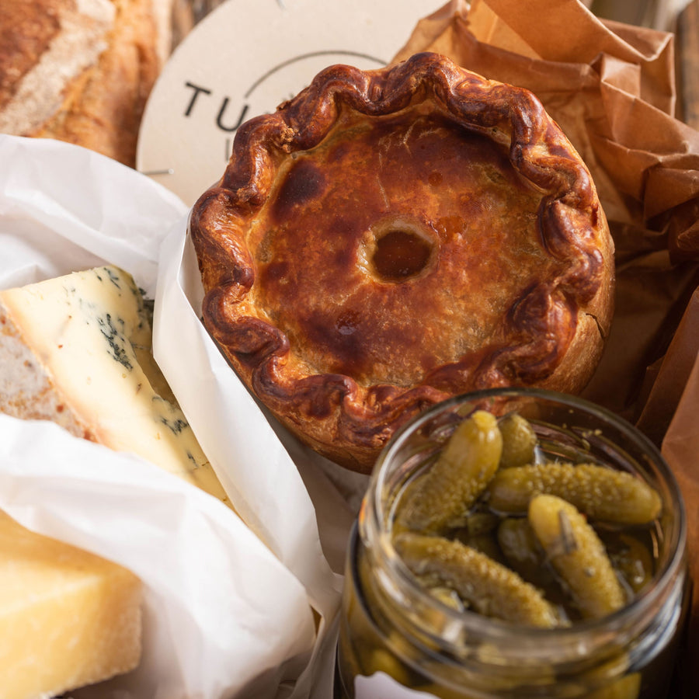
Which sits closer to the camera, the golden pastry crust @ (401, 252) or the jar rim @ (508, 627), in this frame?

the jar rim

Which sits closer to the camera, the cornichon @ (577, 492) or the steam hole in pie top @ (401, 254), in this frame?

the cornichon

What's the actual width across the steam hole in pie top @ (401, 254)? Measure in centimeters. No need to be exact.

2 cm

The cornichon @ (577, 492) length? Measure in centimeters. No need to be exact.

4 cm

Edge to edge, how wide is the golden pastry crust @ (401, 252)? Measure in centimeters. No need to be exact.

11 cm

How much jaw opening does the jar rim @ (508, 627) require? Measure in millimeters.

66 mm

